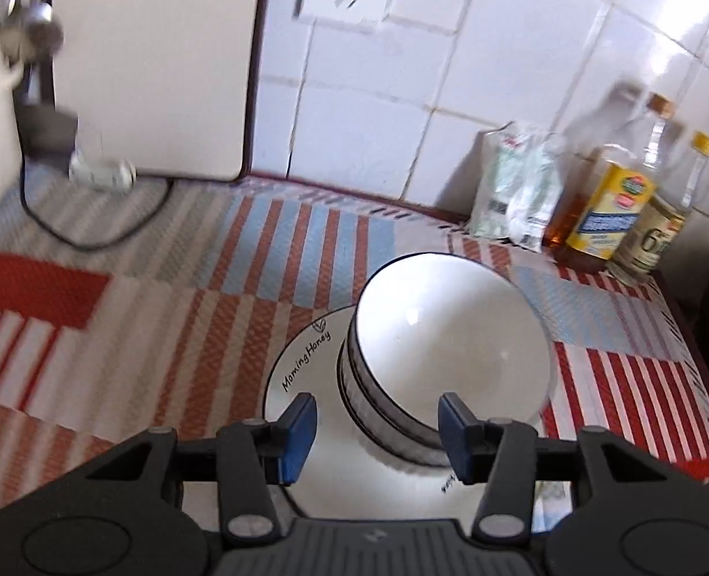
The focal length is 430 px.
1. Can you see the tabletop?
Yep.
2. What's the camera's distance to the point at (x=281, y=290), in mm? Digits only.
372
